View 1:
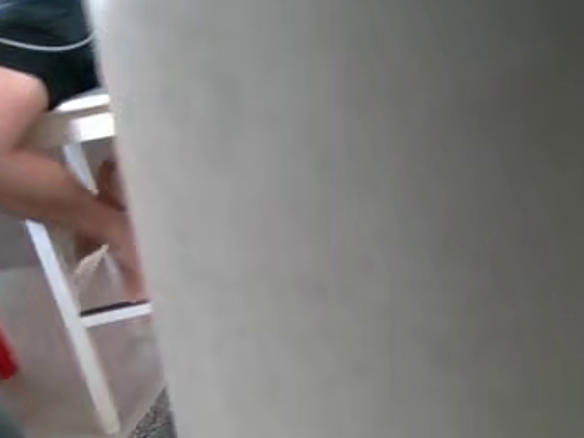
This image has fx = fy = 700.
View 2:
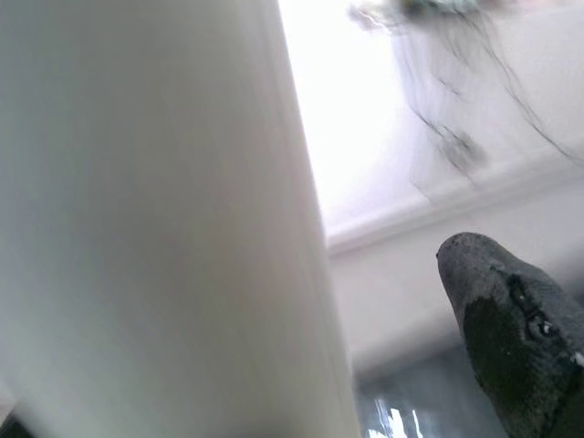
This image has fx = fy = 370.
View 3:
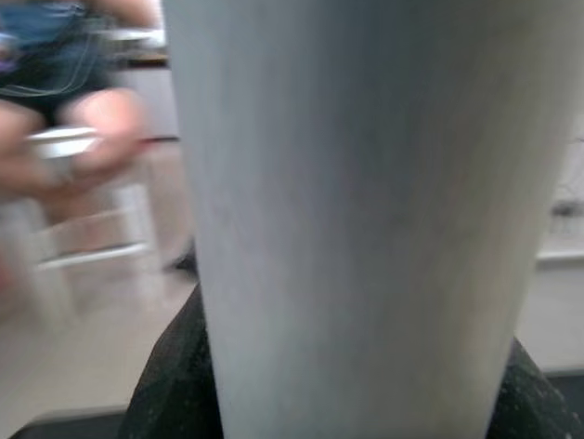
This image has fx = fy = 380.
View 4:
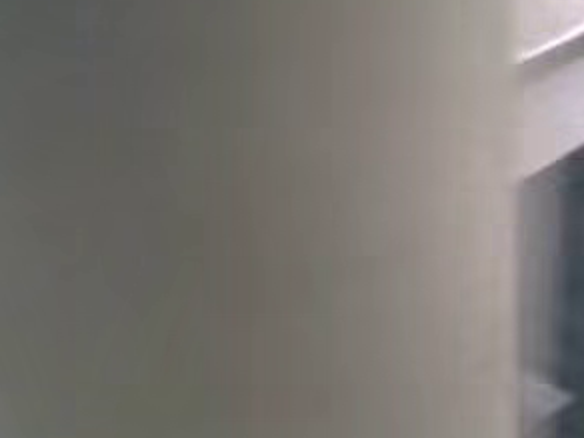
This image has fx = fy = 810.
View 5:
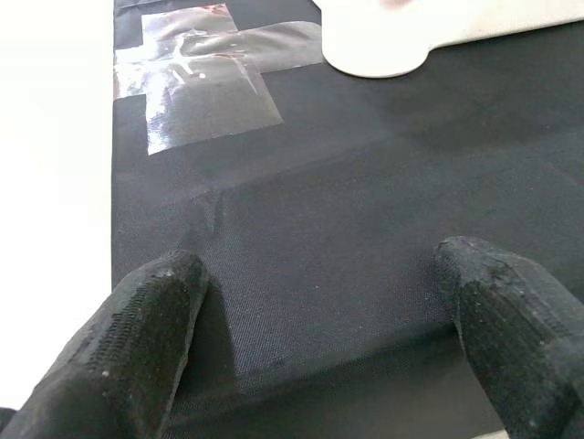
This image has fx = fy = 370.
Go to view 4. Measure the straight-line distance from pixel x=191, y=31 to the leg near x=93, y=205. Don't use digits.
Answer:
one centimetre
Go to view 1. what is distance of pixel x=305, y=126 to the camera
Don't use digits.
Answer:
five centimetres
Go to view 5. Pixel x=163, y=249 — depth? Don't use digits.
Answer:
eleven centimetres
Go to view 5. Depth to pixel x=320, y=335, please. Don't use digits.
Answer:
nine centimetres
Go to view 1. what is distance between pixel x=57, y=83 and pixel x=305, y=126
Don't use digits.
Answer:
one hundred thirteen centimetres
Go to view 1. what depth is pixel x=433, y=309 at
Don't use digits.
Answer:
five centimetres
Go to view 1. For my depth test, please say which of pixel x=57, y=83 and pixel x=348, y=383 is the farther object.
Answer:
pixel x=57, y=83
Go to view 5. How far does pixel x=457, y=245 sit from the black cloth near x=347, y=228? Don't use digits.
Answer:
four centimetres
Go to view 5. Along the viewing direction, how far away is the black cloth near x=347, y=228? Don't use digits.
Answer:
twelve centimetres
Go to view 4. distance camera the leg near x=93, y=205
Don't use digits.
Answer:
four centimetres
